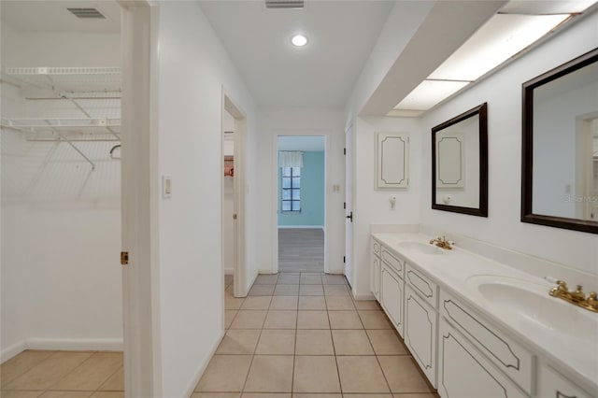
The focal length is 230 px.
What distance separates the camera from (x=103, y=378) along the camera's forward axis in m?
1.58

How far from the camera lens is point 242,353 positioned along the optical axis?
1844 mm

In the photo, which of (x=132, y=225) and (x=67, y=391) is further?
(x=67, y=391)

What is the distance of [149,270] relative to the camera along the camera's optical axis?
108 centimetres

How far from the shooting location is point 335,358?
1.79 metres

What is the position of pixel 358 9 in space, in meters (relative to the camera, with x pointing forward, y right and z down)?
(1.60, 0.42, -1.34)

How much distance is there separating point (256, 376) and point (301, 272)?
2.13m

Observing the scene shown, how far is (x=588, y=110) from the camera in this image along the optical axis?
1.06m

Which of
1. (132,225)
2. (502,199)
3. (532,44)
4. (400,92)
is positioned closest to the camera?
(132,225)

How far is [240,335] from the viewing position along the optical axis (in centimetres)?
207

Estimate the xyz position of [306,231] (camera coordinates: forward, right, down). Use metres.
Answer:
(7.46, 0.23, 1.07)

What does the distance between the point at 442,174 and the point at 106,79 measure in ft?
10.0

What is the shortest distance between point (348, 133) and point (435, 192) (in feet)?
4.50

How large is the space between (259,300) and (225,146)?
2318 millimetres

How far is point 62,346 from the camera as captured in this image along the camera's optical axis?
1.83 meters

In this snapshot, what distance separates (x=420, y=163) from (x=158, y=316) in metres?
2.80

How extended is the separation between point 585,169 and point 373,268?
185cm

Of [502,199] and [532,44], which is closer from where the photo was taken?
[532,44]

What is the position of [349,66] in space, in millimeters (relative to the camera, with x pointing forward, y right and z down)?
(2359, 533, -1385)

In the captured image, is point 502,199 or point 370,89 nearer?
point 502,199

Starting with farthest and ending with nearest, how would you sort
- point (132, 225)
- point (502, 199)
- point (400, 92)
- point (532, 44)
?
point (400, 92) > point (502, 199) > point (532, 44) > point (132, 225)

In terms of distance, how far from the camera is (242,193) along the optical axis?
2809mm

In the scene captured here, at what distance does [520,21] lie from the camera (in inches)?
46.5
